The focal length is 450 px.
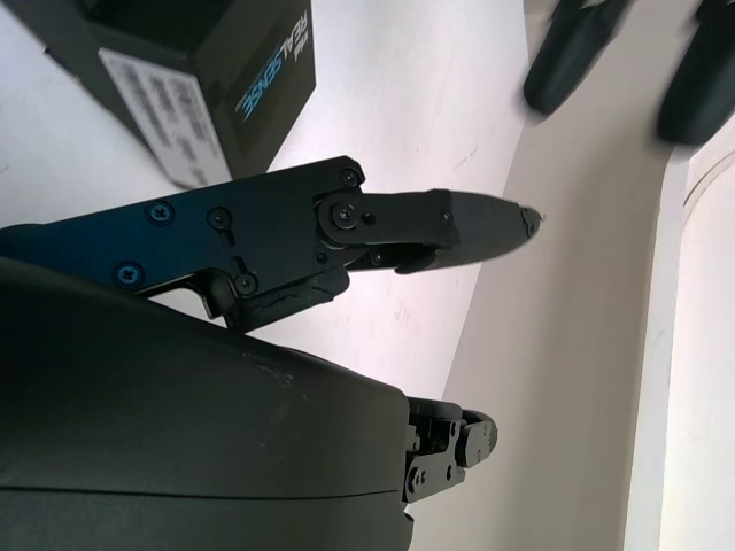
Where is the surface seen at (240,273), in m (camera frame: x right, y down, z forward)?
(-0.024, -0.001, 0.078)

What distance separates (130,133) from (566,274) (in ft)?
2.60

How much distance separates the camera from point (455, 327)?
0.77 m

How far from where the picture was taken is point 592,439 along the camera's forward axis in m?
0.72

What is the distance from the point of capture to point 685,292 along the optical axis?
2.585 ft

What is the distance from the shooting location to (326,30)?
31.3cm

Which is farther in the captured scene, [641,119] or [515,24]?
[641,119]

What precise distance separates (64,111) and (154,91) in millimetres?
44

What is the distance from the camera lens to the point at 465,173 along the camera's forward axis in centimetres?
64.7

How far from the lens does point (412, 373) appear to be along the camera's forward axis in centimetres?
60.9

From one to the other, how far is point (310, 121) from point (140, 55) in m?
0.17

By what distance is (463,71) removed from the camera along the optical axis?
0.56 metres

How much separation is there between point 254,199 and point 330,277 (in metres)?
0.02

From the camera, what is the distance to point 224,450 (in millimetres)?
62

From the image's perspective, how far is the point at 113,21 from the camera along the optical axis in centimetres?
14.8

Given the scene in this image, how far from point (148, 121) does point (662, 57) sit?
3.727 feet

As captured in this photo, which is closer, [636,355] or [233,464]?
[233,464]

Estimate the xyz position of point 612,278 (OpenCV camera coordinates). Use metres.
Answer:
(0.428, 0.002, 0.817)

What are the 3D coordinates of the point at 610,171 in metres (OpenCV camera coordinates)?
(0.469, -0.212, 0.902)

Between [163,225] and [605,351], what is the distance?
0.83m

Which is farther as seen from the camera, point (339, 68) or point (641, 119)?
point (641, 119)

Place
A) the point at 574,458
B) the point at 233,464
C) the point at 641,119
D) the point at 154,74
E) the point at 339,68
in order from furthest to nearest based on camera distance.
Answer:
the point at 641,119, the point at 574,458, the point at 339,68, the point at 154,74, the point at 233,464

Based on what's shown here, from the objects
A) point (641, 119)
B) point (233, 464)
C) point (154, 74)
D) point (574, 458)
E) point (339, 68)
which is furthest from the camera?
point (641, 119)
